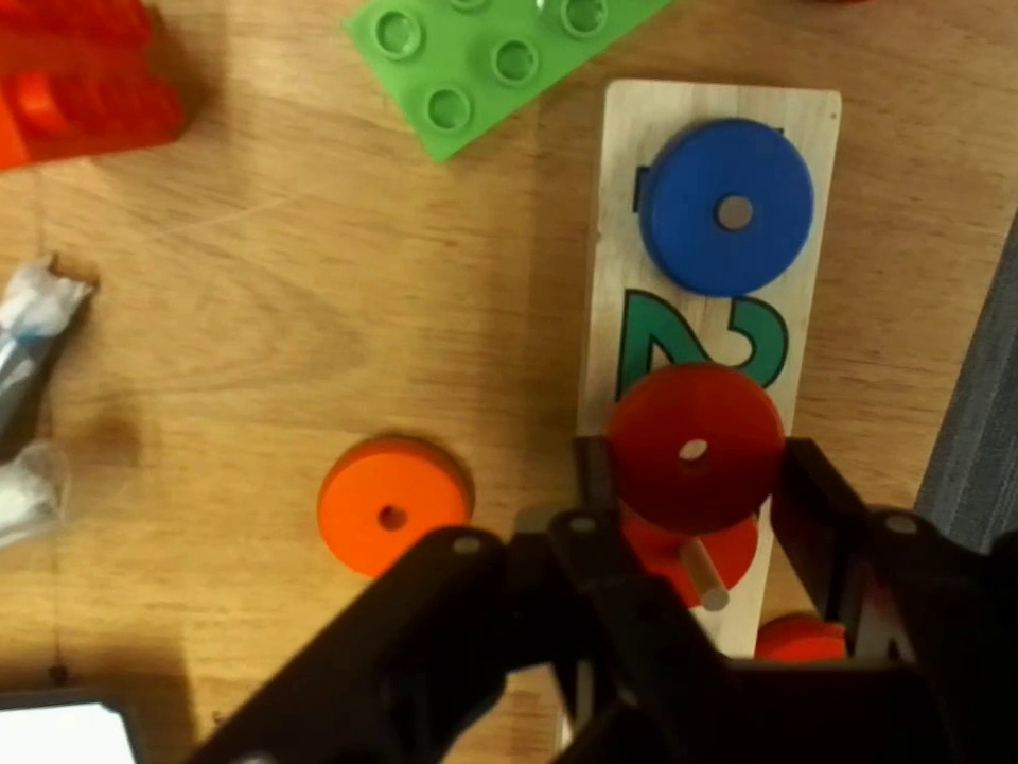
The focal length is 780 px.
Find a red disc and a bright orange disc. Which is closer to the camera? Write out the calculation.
Red disc: pixel (799, 639), depth: about 22.8 cm
Bright orange disc: pixel (382, 488), depth: about 19.4 cm
Compare the depths: 19.4 < 22.8
Closer to the camera: bright orange disc
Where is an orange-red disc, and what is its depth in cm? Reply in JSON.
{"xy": [739, 545], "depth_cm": 19.1}
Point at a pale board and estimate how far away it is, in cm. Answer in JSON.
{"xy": [622, 245], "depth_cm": 17.6}
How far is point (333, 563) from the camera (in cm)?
20.8
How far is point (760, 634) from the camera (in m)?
0.23
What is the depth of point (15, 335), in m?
0.16
